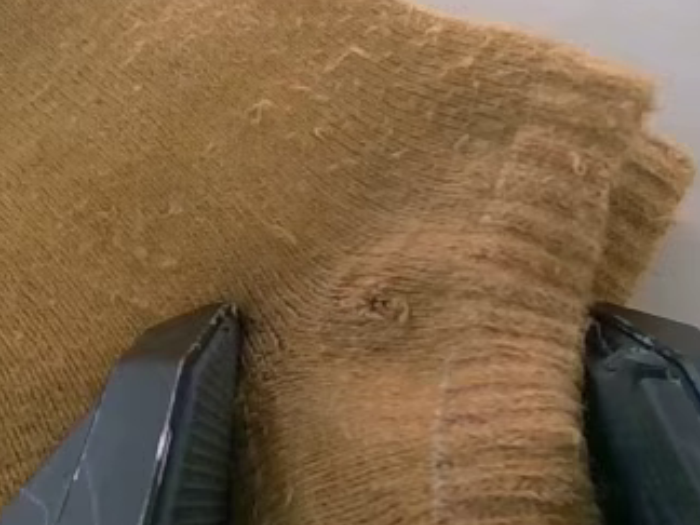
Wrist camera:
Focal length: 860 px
the spot at (7, 433) z-depth ... 9.1cm
the spot at (588, 234) z-depth ... 8.8cm
the spot at (497, 85) z-depth ... 9.5cm
the spot at (660, 461) z-depth ... 6.6cm
